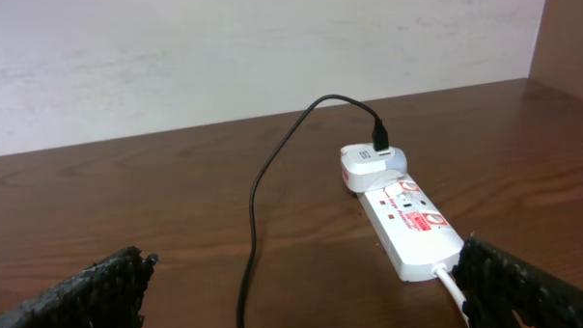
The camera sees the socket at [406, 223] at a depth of 29.9 centimeters.
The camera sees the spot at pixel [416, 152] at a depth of 45.0 centimeters.
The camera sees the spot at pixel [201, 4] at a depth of 50.9 centimeters.
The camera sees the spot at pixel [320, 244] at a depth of 32.5 centimeters.
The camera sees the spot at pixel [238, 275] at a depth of 30.3 centimeters.
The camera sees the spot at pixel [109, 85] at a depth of 55.5 centimeters.
